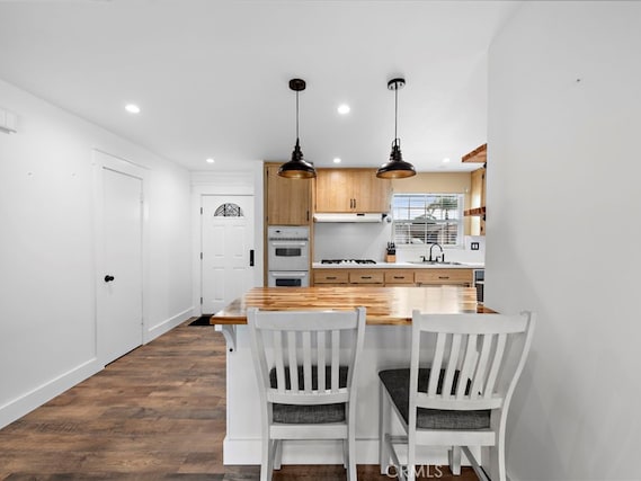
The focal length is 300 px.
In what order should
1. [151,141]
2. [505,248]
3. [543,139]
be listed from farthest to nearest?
[151,141] → [505,248] → [543,139]

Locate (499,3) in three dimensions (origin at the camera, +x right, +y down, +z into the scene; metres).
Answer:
(0.87, -1.15, 1.46)

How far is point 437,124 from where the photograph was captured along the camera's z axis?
2968 millimetres

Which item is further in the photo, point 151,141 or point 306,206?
point 306,206

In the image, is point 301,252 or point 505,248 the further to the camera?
point 301,252

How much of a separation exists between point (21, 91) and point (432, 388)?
3.43m

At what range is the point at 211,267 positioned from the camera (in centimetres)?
515

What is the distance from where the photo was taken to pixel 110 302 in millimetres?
3283

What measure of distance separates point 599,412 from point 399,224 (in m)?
4.07

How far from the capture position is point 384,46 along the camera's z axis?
179 cm

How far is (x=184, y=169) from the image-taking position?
4.92 m

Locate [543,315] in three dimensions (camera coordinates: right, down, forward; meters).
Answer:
(1.01, 0.34, 1.36)

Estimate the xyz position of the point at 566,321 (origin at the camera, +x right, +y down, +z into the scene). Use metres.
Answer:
(1.01, 0.33, 1.23)

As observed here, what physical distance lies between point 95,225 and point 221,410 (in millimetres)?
2196

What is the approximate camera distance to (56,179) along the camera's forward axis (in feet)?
8.69

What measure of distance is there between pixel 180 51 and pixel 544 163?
2.10 metres

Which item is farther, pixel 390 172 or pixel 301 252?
pixel 301 252

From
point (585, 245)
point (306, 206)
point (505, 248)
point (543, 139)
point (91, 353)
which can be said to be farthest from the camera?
point (306, 206)

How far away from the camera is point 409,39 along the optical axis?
172 centimetres

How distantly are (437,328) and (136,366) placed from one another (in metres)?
3.28

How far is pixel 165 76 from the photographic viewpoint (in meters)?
2.15

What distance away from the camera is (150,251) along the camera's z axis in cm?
398

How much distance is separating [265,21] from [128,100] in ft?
5.29
